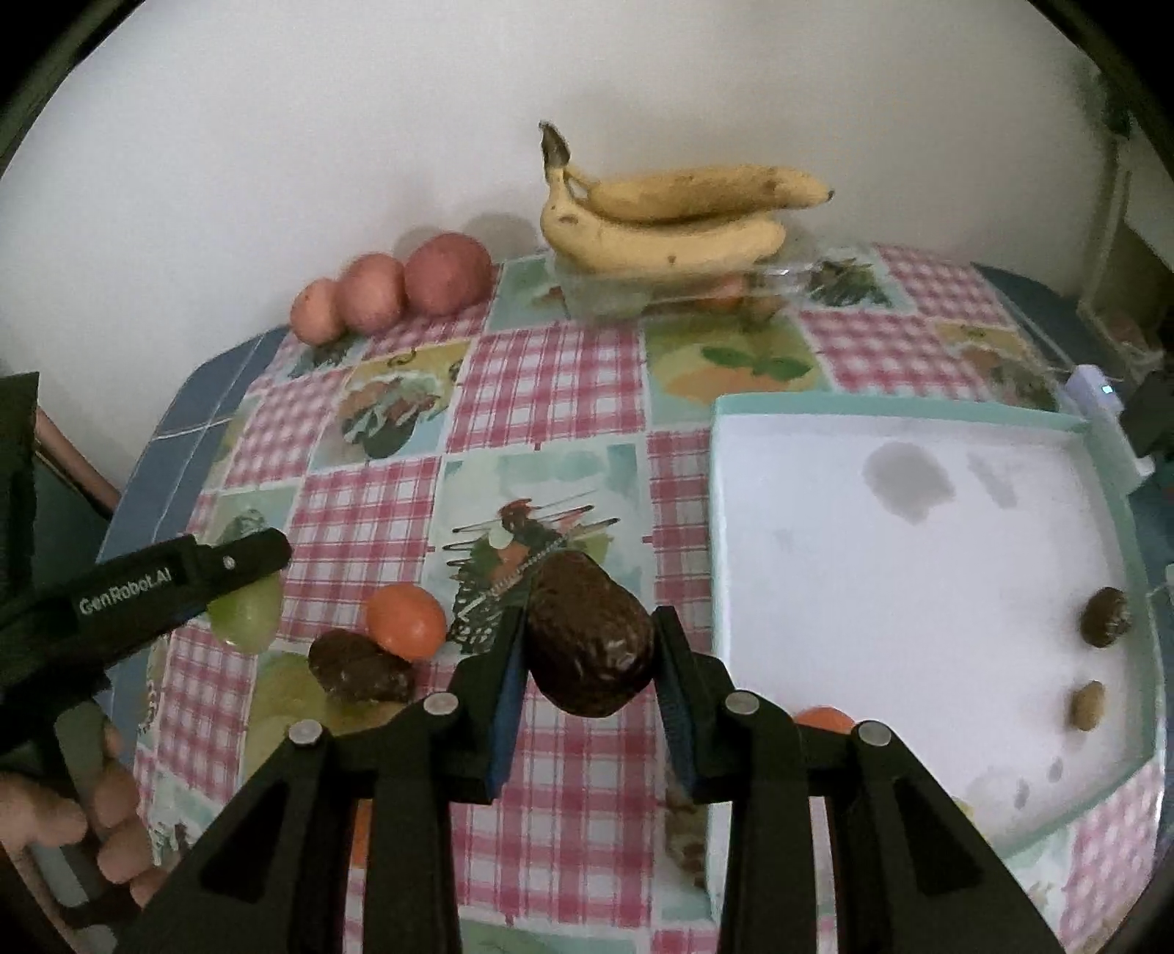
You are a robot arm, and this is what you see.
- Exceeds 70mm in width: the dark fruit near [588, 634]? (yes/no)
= No.
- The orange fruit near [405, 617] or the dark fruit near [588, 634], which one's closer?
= dark fruit
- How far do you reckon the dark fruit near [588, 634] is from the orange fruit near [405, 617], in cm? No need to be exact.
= 12
